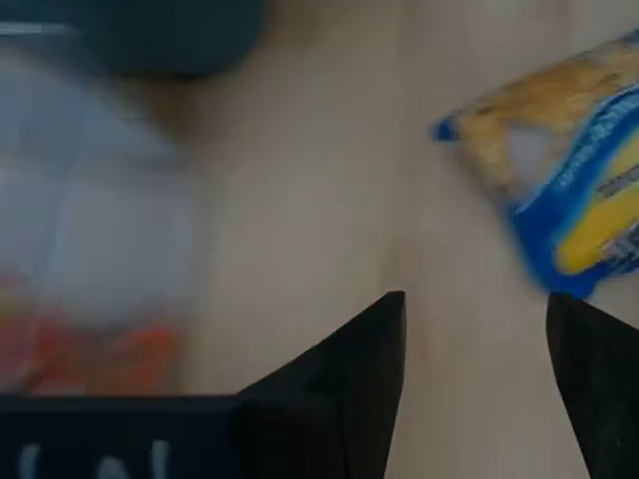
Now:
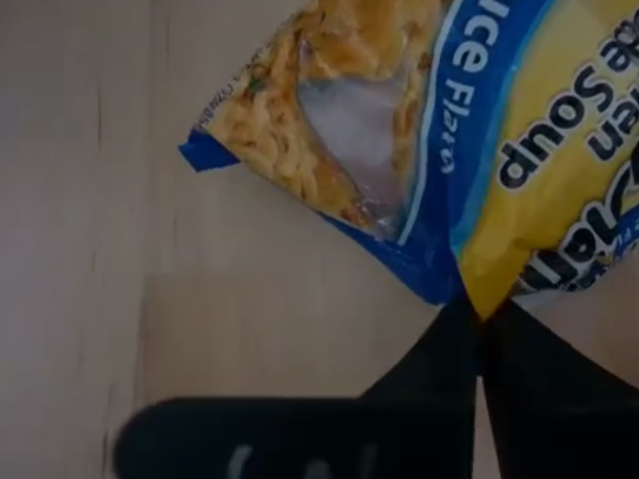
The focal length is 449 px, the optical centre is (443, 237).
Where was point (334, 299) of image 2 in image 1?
[493, 255]
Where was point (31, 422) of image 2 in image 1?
[326, 299]
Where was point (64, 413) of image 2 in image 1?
[342, 297]
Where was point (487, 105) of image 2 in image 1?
[603, 162]
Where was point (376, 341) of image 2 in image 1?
[515, 281]
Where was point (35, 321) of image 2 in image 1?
[329, 246]
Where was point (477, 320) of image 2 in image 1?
on the gripper
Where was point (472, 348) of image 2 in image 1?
on the gripper
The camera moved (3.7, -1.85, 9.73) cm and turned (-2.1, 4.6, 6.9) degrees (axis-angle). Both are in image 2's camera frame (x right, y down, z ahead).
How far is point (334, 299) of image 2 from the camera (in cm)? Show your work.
Match in image 1: (493, 255)
Lens distortion: small
Without the rotation = (493, 255) rotated by (2.1, -4.6, -6.9) degrees = (458, 235)
Parallax in x = 458 - 334 = 124 px
Pixels from centre = 458 - 443 = 15 px
Depth = (focal length × move right - pixels from centre × move ahead) / parallax = (449 × 3.7 - 15 × 9.73) / 124 = (1661.3 - 145.95) / 124 = 1515.35 / 124 = 12.2 cm
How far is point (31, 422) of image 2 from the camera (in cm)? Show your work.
Match in image 1: (326, 299)
Lens distortion: small
Without the rotation = (326, 299) rotated by (2.1, -4.6, -6.9) degrees = (295, 300)
Parallax in x = 295 - 31 = 264 px
Pixels from centre = 295 - 443 = -148 px
Depth = (focal length × move right - pixels from centre × move ahead) / parallax = (449 × 3.7 - (-148) × 9.73) / 264 = (1661.3 - (-1440.04)) / 264 = 3101.34 / 264 = 11.7 cm
